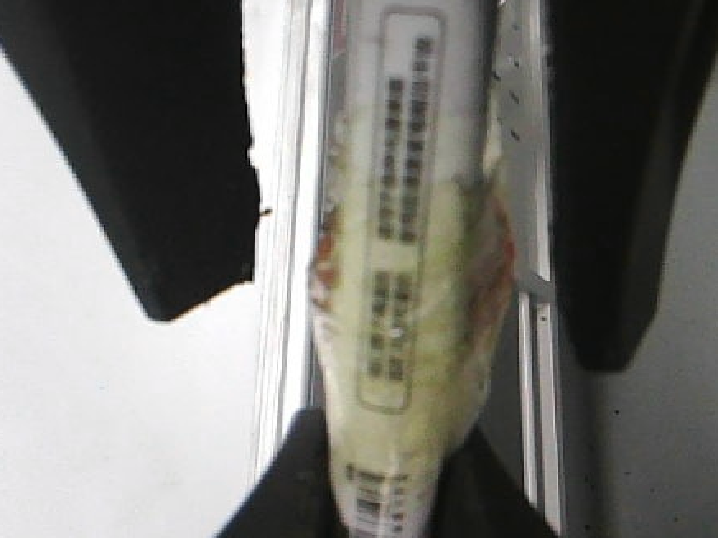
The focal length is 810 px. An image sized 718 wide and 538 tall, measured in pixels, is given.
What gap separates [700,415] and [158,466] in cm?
88.5

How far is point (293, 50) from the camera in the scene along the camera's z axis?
35.3cm

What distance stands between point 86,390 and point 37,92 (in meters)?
0.231

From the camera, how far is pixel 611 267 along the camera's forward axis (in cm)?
8.2

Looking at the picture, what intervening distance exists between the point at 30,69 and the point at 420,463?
0.198 ft

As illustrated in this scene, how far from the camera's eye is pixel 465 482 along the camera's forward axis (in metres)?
0.092

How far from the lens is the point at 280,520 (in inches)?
3.31

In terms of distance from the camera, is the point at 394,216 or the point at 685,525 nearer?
the point at 394,216

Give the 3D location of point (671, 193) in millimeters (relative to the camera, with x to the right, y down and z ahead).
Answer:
(31, -7, 79)

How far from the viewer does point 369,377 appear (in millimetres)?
91

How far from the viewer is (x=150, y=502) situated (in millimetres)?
292

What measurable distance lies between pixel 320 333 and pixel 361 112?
0.087 ft

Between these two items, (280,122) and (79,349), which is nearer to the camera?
(79,349)

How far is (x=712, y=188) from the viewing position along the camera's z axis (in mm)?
1091

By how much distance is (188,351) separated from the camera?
1.014 ft

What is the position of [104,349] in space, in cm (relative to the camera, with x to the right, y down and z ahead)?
(-9.4, 3.0, 30.5)

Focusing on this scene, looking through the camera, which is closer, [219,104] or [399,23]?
[399,23]

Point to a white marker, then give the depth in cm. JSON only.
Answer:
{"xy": [396, 357], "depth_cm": 8.9}
